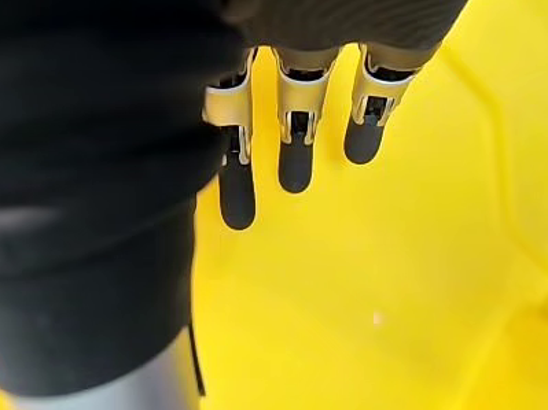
- What distance is the point at x=232, y=233 from the camera at?
[A] 0.173 meters [B] 0.086 meters
- [A]
- Does the point at x=372, y=177 lie beyond 0.3 meters of the camera?
[A] No [B] Yes
- [A]
- quick q: the point at x=92, y=298 under 0.04 meters from the cam?
[A] No [B] Yes
- [A]
- Could you tell me how far apart the point at x=6, y=272 and the point at x=232, y=233 really are?
[A] 0.125 meters [B] 0.256 meters
- [A]
- I want to know how far the point at x=510, y=167 is from the camera.
[A] 0.457 meters [B] 0.231 meters
- [B]
- For this image, determine the depth of the point at x=6, y=272.
[A] 0.134 meters [B] 0.049 meters [C] 0.081 meters
- [B]
- How far into the scene is the point at x=96, y=368, counting from the camera?
[A] 0.168 meters [B] 0.058 meters [C] 0.099 meters [D] 0.286 meters
- [B]
- From where this photo was taken, how far away is the point at x=199, y=126?
[A] 0.113 meters [B] 0.060 meters
- [B]
